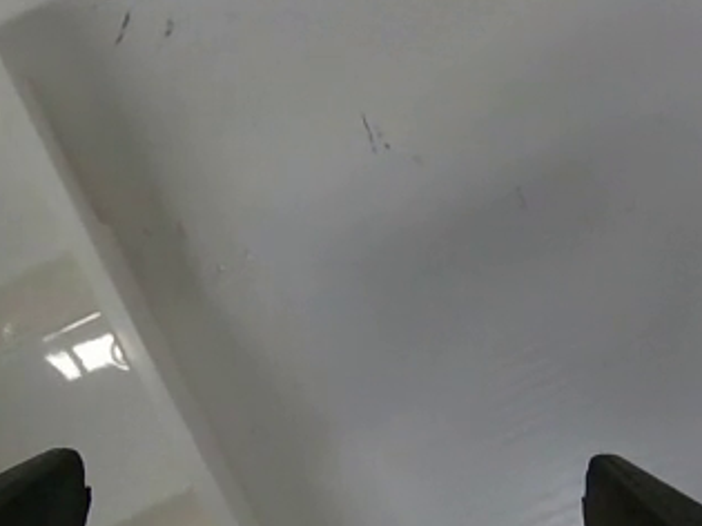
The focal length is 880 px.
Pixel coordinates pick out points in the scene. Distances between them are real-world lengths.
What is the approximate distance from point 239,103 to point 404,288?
0.264ft

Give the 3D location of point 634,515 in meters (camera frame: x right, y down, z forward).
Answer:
(0.040, 0.036, 0.119)

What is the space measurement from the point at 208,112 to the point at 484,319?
114mm

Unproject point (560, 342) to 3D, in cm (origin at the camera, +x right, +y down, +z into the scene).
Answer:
(7.1, 2.7, 29.6)

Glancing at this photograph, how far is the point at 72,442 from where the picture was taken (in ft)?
0.94

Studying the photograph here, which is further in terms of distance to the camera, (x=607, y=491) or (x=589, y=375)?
(x=589, y=375)

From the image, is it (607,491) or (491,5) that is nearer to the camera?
(607,491)

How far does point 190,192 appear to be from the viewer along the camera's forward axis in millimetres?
291

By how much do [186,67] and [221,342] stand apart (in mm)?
89

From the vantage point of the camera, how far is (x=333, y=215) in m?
0.29

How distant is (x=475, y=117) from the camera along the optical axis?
294mm

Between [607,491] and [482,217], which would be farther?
[482,217]

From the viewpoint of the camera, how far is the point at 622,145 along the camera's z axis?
0.30 metres

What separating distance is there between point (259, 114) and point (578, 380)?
139mm

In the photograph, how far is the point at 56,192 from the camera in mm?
230

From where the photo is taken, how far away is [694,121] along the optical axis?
0.30 metres

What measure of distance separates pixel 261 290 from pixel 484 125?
9.1cm

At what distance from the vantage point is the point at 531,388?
29.6 centimetres

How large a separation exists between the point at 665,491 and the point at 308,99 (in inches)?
7.90

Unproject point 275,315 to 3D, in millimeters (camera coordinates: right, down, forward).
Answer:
(-25, 18, 292)

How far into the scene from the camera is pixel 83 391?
0.939ft
